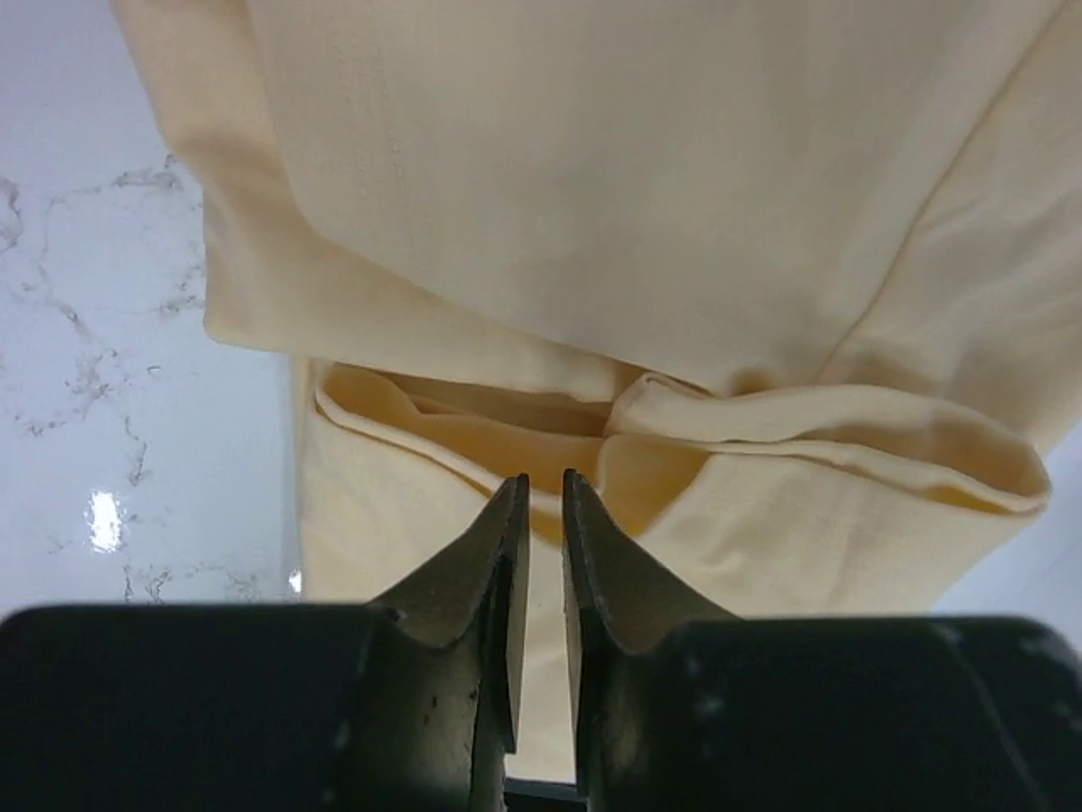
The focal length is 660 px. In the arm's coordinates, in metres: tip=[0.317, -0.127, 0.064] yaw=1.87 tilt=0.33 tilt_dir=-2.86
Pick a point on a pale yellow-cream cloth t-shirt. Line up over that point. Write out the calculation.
Pale yellow-cream cloth t-shirt: at (731, 257)
Where the gripper would land: (543, 409)
Gap right in the image ≈ 0.042 m
Gap up in the image ≈ 0.046 m
Image right, in the arm's axes = (cos(yaw), sin(yaw)) = (cos(1.87), sin(1.87)) = (-0.295, 0.956)
Image up, in the arm's axes = (-sin(yaw), cos(yaw)) = (-0.956, -0.295)
Move = gap right * image right + gap up * image up = 0.042 * (-0.295, 0.956) + 0.046 * (-0.956, -0.295) = (-0.056, 0.027) m
Goal = tip + move = (0.317, -0.127) + (-0.056, 0.027) = (0.261, -0.100) m
Distance to move = sqrt((-0.056)^2 + 0.027^2) = 0.062 m
Lined up before moving (within 0.02 m)? 0.062 >= 0.02, so no
